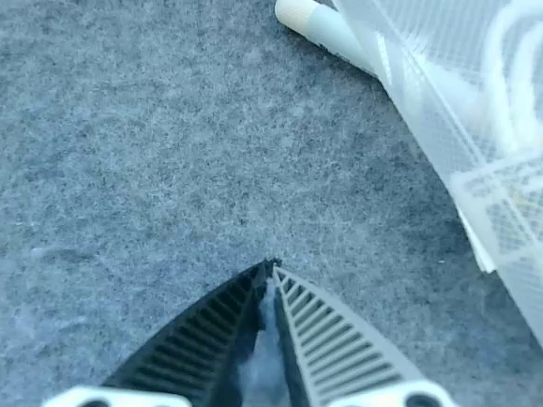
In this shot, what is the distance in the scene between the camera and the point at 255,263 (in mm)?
147

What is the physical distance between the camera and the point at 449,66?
0.459 feet

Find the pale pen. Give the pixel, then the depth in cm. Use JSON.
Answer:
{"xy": [309, 17], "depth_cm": 15.1}

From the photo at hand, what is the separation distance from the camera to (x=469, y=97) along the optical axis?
5.36 inches

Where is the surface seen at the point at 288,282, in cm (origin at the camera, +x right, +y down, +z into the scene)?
(0.5, 2.3, 12.2)

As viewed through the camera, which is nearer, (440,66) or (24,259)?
(440,66)

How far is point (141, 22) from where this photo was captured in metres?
0.170

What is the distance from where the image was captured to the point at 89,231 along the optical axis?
0.524 feet

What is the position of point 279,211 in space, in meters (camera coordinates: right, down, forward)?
(0.003, 0.003, 0.148)

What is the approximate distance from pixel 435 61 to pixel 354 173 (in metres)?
0.045

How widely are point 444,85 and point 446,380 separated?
0.093 metres

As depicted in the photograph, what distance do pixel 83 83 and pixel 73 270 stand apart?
7.3cm

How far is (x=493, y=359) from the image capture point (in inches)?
5.08

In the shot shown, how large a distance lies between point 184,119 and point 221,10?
4.5cm

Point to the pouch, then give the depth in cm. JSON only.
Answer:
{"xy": [468, 126], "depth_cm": 13.5}

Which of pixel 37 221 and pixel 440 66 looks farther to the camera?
pixel 37 221

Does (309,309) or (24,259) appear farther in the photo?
(24,259)

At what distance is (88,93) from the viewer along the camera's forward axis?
169mm

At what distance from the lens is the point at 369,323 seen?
0.137m
